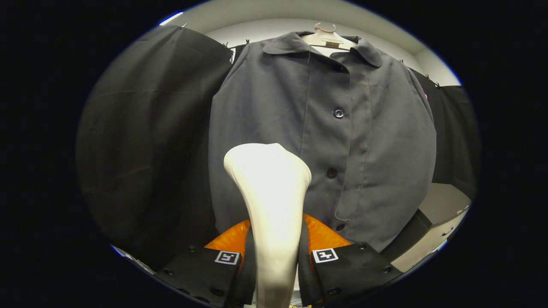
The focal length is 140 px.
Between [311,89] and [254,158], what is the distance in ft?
0.529

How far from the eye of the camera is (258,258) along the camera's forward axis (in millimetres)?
81

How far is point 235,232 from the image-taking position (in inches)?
3.81

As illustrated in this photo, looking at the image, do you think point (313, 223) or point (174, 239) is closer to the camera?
point (313, 223)

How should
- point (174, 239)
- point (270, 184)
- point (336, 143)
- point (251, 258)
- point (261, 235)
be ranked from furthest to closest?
point (174, 239)
point (336, 143)
point (270, 184)
point (261, 235)
point (251, 258)

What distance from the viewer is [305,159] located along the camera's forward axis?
20.1 cm

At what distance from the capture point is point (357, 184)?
0.640 feet

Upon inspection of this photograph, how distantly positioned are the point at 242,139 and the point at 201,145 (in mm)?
672

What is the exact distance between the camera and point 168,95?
0.473 metres

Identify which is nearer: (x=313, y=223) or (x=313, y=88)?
(x=313, y=223)

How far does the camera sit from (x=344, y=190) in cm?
19.9

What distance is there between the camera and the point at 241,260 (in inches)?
2.37

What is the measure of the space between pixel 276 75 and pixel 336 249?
0.910ft

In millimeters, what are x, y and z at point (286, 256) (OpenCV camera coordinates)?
(6, 81, 80)

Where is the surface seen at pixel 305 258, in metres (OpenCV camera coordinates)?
(0.017, 0.070, 0.064)

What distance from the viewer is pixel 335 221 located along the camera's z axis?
0.666ft

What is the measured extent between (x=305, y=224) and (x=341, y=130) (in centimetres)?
15.5
